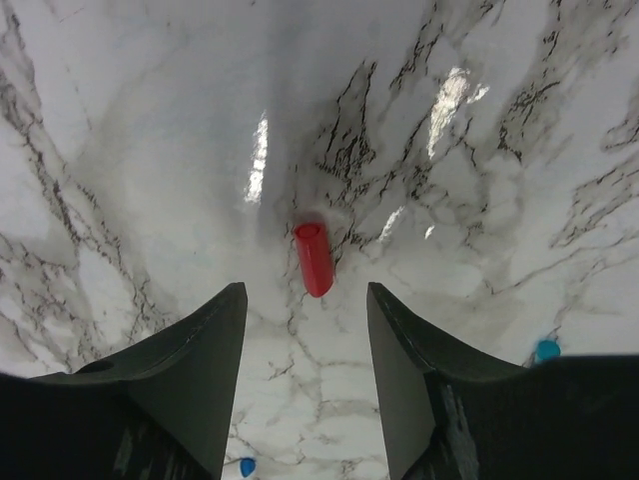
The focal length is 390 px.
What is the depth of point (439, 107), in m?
0.12
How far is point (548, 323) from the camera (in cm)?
17.9
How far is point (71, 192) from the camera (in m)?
0.16
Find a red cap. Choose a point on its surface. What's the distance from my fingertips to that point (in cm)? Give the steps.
Where the fingertips would meet: at (306, 294), depth ~ 14.9 cm
Red cap: at (312, 237), depth ~ 14.8 cm
Forward = object depth - fingertip depth = 14.8 - 14.9 = -0.1 cm
Right of the fingertips ~ 0.2 cm
Down from the fingertips ~ -2.1 cm
Distance = sqrt(forward**2 + right**2 + down**2) = sqrt((-0.1)**2 + 0.2**2 + (-2.1)**2) = 2.1 cm
